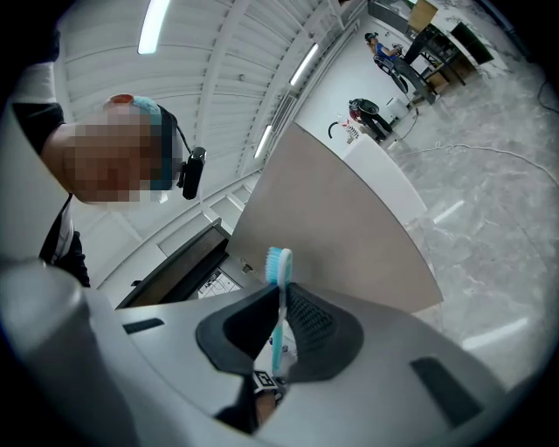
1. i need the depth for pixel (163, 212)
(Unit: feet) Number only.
8.9
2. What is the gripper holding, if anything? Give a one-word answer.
Toothbrush
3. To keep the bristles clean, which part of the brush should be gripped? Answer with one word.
Handle
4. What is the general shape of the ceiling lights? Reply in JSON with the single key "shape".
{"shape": "long, straight strips"}
